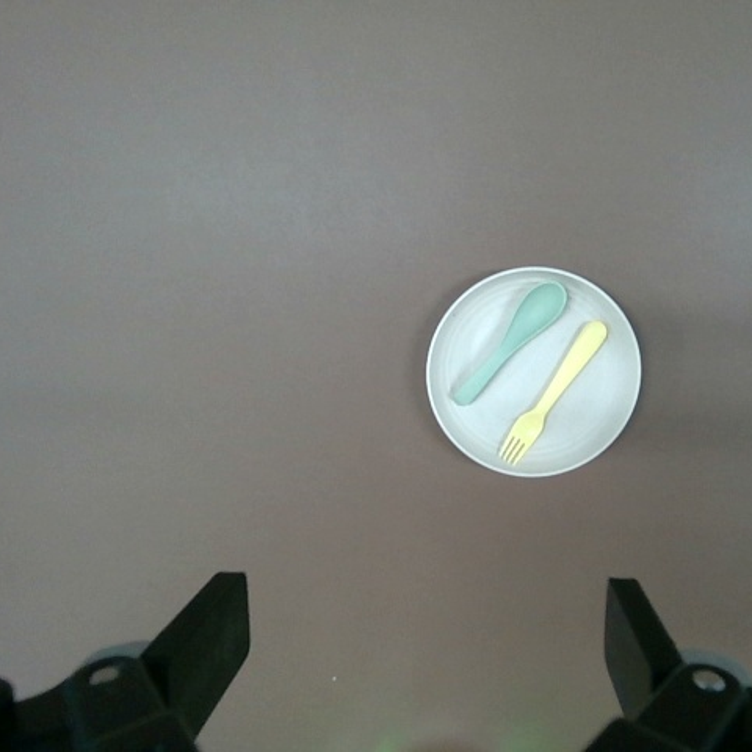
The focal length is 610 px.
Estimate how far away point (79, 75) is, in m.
0.543
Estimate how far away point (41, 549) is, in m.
0.643
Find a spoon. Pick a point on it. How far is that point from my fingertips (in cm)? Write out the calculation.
Where the fingertips would meet: pixel (428, 612), depth ~ 16.4 cm
Spoon: pixel (506, 343), depth ~ 56.9 cm
Forward = object depth - fingertip depth = 56.9 - 16.4 = 40.5 cm
Right of the fingertips ~ 4.7 cm
Down from the fingertips ~ -9.9 cm
Straight-line distance = sqrt(forward**2 + right**2 + down**2) = sqrt(40.5**2 + 4.7**2 + (-9.9)**2) = 42.0 cm
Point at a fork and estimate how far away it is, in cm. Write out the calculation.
Position in the image: (552, 392)
Opposite edges: (505, 459), (601, 323)
Size in pixels = sqrt((601 - 505)**2 + (459 - 323)**2) = 166 px
Actual size ~ 16.0 cm
Distance = focal length * actual size / size in pixels = 610 * 16.0 / 166 = 58.8 cm
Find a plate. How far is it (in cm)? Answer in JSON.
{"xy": [603, 414], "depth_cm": 58.7}
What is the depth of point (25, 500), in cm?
63.2
